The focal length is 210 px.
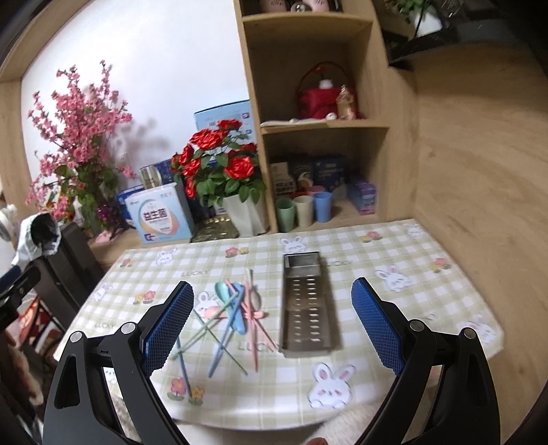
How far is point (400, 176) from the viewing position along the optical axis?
618 mm

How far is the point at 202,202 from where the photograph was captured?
0.672 m

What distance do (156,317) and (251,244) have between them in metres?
0.623

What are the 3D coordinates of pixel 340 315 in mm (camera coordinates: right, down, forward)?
(148, 187, 406)

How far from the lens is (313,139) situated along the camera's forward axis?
89.3 centimetres

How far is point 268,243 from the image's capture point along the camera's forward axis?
68.9 centimetres

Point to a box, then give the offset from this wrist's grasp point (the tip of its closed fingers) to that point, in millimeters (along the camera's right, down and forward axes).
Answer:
(159, 219), offset (-471, -72, 681)

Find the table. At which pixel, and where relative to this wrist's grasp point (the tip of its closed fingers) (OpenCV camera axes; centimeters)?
(376, 246), offset (32.1, 2.2, 45.6)

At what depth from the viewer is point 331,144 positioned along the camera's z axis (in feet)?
2.948

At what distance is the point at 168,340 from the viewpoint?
0.256 ft

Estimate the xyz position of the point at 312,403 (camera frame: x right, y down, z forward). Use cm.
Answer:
(6.9, 28.6, 25.2)

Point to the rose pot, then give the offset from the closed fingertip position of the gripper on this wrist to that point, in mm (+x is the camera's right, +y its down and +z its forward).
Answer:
(245,212), offset (-85, -86, 580)

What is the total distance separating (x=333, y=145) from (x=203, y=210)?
26.53 inches

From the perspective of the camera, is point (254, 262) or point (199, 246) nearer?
point (254, 262)

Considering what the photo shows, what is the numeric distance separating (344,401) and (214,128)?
985mm

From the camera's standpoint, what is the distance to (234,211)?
711 millimetres

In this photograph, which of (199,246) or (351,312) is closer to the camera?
(351,312)

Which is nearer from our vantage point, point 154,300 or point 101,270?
point 154,300

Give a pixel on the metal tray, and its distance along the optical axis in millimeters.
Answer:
(306, 304), 450 millimeters

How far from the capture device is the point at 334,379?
28.4 centimetres

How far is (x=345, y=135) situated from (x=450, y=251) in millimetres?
674
